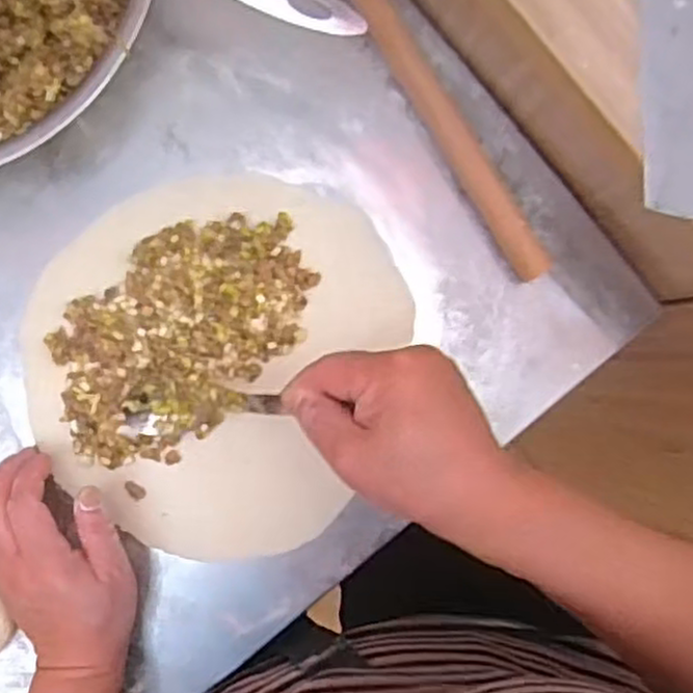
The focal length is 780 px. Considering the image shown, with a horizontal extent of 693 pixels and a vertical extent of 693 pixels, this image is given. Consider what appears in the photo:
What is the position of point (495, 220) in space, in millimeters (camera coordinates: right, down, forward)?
(86, -74, 493)

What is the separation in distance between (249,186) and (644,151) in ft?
0.711

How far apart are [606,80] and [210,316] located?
0.792 ft

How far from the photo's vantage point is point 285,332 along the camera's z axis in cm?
47.8

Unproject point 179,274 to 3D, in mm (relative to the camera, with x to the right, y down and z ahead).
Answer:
(-103, -44, 472)

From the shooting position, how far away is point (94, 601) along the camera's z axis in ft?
1.351

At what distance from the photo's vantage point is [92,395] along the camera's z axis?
1.515 ft

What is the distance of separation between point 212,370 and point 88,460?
0.096 meters

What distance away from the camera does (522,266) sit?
493mm

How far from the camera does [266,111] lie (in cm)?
49.0

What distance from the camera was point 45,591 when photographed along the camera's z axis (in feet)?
1.358

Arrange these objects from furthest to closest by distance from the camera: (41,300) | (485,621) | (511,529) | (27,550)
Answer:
(485,621)
(41,300)
(27,550)
(511,529)

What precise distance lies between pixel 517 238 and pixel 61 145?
0.921 feet

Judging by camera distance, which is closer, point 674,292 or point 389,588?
point 674,292

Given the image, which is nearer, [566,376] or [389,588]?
[566,376]

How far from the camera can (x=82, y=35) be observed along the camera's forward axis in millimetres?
411

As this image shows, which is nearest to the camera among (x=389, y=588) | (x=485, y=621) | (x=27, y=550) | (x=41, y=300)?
(x=27, y=550)

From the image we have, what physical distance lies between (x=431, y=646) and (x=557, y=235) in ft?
0.856

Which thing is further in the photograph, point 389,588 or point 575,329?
point 389,588

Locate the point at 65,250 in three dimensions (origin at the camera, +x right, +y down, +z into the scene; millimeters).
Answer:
(-173, -59, 469)

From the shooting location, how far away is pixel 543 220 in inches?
20.11

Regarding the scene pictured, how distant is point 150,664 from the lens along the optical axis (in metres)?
0.477

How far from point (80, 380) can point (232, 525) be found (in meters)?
0.131
